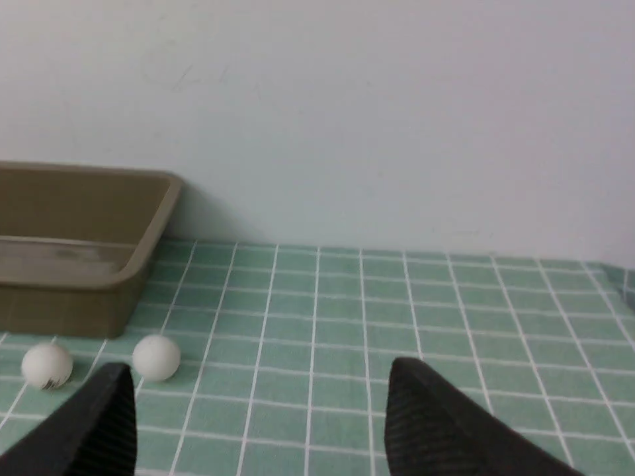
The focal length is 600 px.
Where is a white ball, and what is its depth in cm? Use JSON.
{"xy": [157, 351], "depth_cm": 49.8}
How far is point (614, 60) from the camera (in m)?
0.55
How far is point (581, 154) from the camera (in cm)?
60.0
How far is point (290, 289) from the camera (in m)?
0.63
